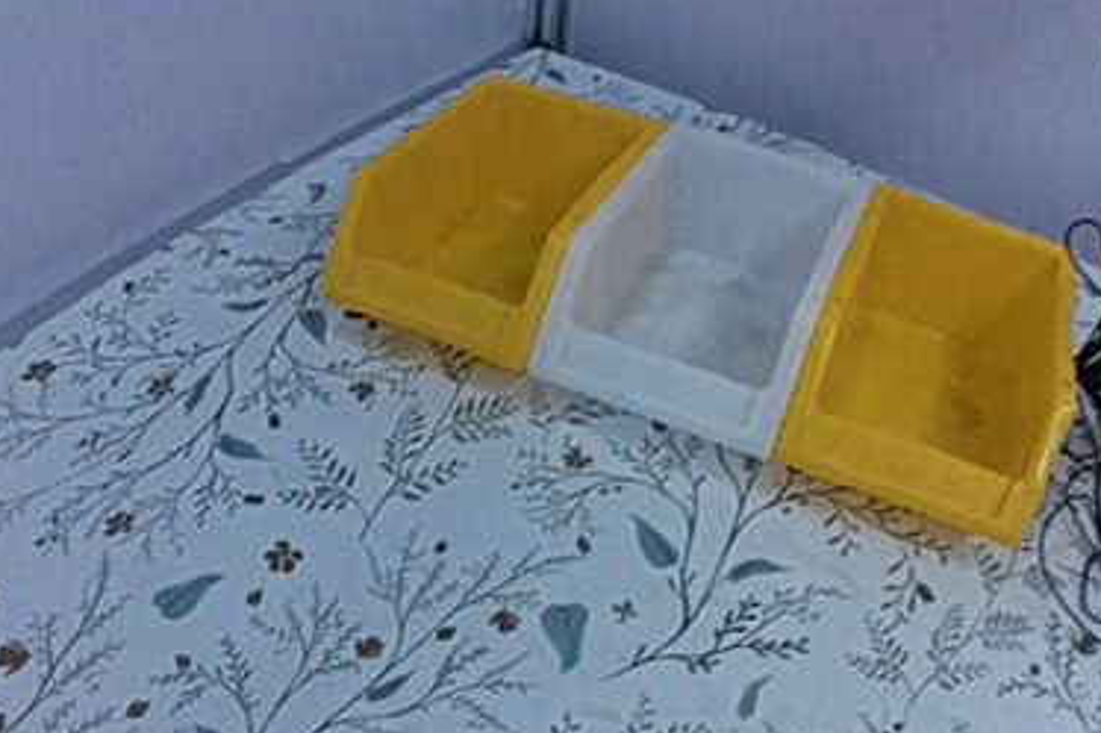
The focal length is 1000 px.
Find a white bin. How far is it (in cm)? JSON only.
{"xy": [699, 272], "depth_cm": 58.6}
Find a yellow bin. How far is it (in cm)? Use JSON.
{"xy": [934, 395], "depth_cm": 52.4}
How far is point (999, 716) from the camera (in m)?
0.38
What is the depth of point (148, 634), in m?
0.37
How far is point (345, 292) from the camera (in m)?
0.49
